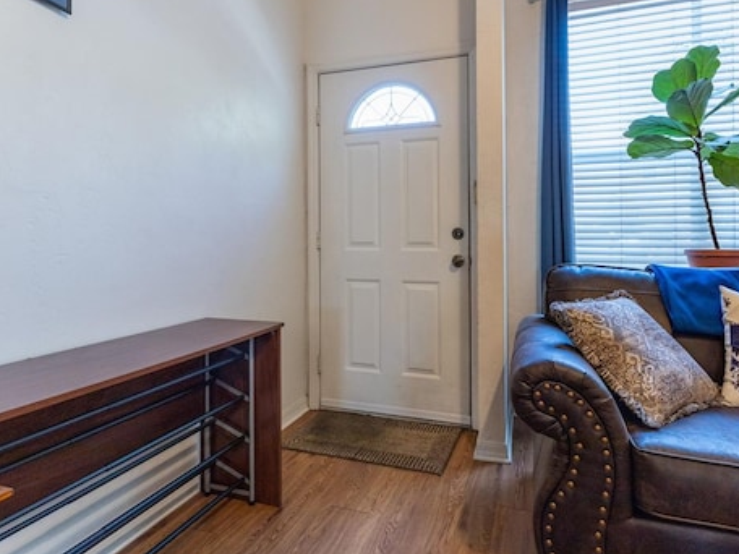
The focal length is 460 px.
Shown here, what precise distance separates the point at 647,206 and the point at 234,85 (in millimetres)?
2227

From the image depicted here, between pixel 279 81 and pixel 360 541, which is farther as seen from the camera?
pixel 279 81

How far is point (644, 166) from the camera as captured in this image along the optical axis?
2.42m

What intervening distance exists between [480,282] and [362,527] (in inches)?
45.3

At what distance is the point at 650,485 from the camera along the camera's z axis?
1.20 metres

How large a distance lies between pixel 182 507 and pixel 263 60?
82.4 inches

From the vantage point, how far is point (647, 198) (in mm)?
2420

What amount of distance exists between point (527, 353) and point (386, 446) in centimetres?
120

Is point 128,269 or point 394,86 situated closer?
point 128,269

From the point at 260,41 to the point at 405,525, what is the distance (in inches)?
91.3

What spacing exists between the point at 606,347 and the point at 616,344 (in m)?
0.03

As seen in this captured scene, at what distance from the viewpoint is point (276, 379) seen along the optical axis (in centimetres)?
185

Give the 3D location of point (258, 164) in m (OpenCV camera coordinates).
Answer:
(-0.56, -0.58, 2.35)

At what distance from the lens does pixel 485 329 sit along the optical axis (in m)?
2.22

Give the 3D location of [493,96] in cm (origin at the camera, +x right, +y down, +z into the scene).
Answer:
(59, -86, 211)

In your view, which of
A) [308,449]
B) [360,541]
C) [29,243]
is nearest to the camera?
[29,243]

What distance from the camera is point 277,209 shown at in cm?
254

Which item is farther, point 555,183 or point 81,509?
point 555,183

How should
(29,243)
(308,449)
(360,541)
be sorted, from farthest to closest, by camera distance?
(308,449)
(360,541)
(29,243)

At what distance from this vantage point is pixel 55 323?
1.43 m

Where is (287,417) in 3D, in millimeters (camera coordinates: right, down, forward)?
(-457, 785, 2667)

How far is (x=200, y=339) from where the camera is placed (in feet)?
5.25

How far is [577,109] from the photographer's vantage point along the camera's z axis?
2528 millimetres
